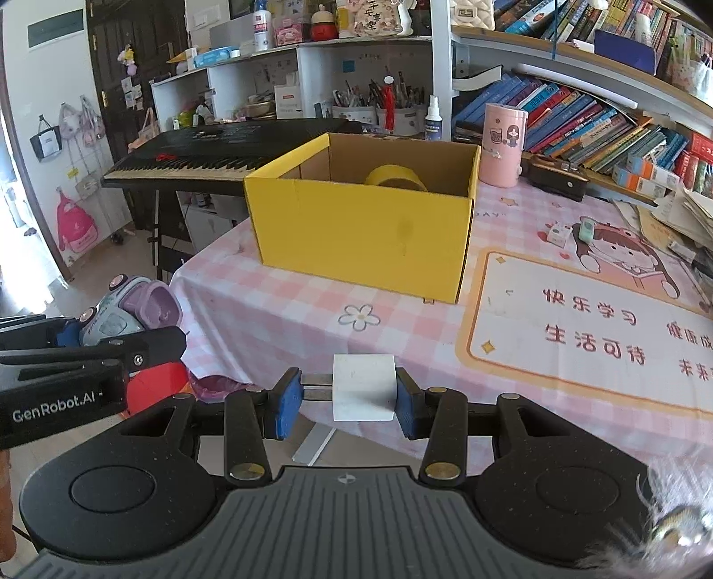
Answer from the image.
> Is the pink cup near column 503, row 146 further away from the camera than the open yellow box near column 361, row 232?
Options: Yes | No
Yes
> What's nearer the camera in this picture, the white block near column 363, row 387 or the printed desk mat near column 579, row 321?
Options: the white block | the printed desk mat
the white block
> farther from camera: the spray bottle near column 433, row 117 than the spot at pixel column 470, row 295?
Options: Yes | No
Yes
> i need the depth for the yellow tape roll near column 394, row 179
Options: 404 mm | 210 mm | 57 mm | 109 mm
404 mm
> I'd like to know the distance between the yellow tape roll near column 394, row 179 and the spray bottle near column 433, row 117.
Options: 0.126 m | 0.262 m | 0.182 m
0.262 m
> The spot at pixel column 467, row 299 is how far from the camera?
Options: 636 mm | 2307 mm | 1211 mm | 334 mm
334 mm
